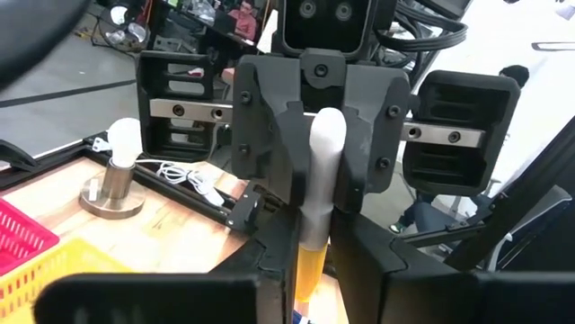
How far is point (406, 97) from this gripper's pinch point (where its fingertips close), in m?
0.069

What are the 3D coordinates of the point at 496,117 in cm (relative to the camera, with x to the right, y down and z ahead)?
(10.2, -2.3, 14.2)

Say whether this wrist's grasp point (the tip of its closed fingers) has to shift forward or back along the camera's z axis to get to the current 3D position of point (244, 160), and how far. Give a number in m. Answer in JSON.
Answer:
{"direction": "forward", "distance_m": 0.032}

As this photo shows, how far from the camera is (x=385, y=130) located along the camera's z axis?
134 millimetres

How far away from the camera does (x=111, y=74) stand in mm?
3185

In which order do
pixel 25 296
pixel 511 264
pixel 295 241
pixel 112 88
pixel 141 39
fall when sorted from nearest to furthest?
pixel 295 241
pixel 25 296
pixel 511 264
pixel 112 88
pixel 141 39

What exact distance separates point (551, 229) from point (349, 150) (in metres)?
2.094

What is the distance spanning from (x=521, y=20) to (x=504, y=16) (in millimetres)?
175

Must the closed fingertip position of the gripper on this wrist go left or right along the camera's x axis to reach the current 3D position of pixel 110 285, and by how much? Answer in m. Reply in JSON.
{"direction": "left", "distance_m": 0.032}

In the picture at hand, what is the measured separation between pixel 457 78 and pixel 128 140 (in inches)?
17.18

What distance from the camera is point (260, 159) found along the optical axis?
13.8 cm

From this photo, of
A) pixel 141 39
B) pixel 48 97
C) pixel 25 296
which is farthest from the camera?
pixel 141 39

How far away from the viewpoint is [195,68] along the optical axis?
158 millimetres

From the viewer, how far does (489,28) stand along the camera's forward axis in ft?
11.195

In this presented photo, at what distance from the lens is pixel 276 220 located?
0.281ft

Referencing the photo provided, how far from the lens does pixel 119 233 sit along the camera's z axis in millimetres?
445

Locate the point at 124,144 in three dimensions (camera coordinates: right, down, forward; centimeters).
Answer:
(-24.8, -3.1, 43.5)

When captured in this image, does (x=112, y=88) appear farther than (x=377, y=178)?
Yes

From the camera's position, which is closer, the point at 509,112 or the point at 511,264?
the point at 509,112

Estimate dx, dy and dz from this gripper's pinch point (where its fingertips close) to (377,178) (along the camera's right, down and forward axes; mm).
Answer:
(33, -12, 32)

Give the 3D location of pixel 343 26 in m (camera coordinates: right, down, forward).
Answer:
(0.029, -0.074, 0.156)

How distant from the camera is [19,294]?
29.7 cm

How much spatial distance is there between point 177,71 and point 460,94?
0.150 metres

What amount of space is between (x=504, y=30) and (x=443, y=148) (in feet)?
14.005

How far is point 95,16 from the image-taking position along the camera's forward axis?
383.5 centimetres

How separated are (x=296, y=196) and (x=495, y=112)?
121 millimetres

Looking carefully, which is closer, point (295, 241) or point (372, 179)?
point (295, 241)
